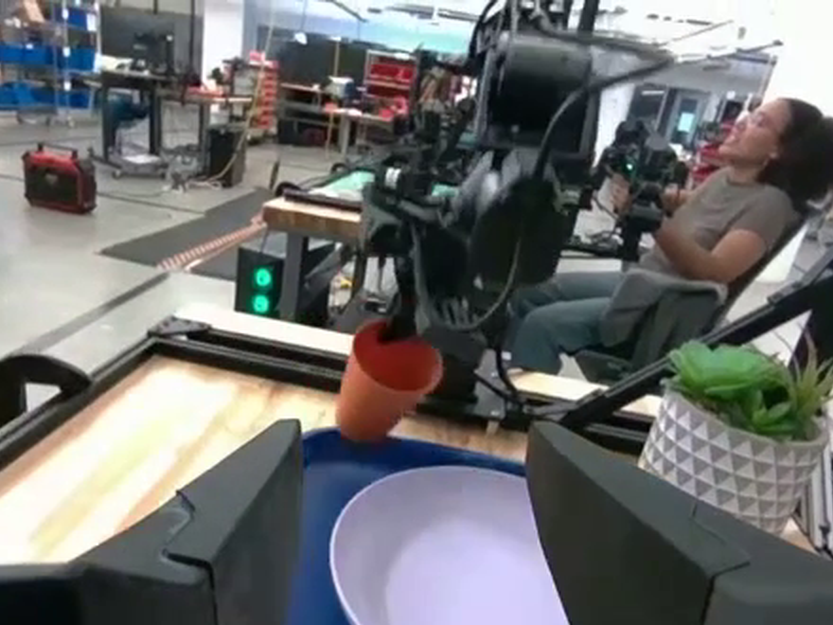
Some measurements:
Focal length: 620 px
> Give the along-axis distance from the fingertip plane to the red cup. Answer in mm.
384 millimetres.
